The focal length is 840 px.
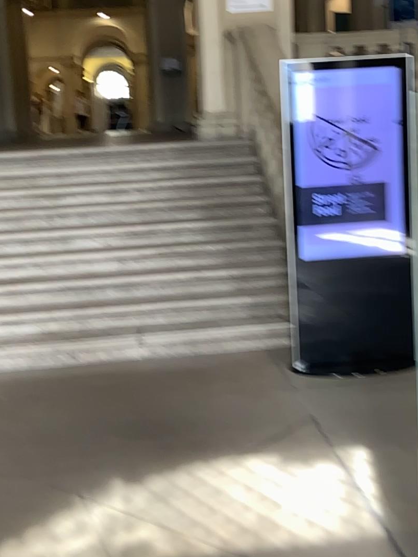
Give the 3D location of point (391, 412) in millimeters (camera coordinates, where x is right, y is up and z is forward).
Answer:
(902, -661, 4231)

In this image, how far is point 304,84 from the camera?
15.8 feet

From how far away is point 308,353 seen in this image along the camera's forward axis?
4.94 meters

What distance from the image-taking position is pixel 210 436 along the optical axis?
4.08m

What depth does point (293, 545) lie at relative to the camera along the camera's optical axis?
3022mm

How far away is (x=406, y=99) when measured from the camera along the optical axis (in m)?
4.82

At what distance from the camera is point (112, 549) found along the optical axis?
10.0 ft

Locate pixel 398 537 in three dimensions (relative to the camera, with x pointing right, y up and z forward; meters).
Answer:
(0.66, -0.90, 3.03)

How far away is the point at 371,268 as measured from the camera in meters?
4.89

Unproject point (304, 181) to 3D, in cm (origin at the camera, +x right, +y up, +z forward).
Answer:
(57, 57, 491)

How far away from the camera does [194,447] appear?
3961 millimetres

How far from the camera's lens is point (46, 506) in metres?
3.43
